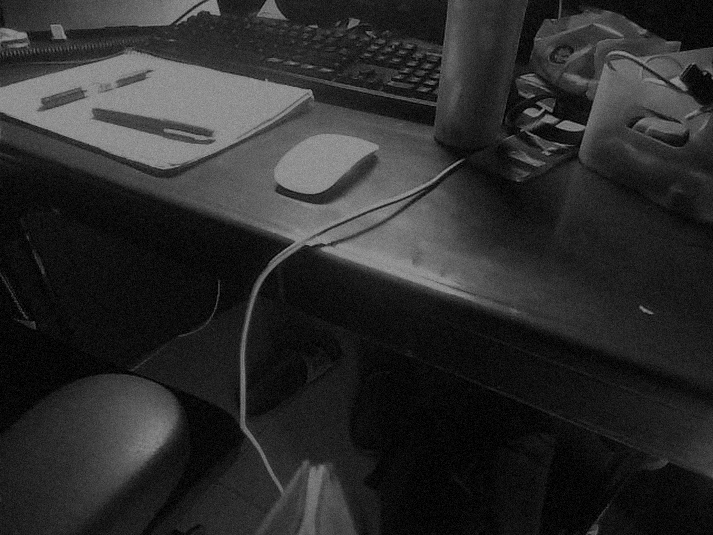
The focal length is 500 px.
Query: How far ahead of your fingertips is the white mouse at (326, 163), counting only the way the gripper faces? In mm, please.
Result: Approximately 351 mm
